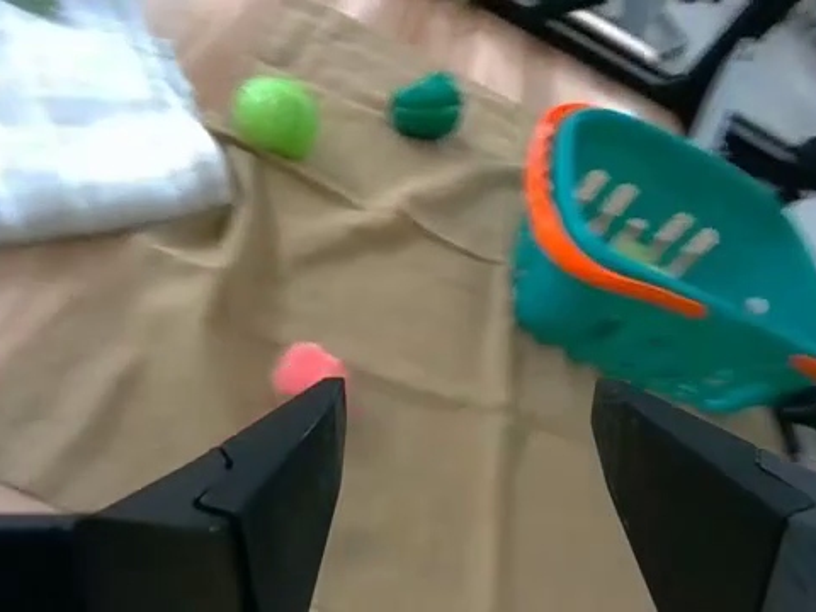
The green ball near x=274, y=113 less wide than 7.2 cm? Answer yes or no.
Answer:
yes
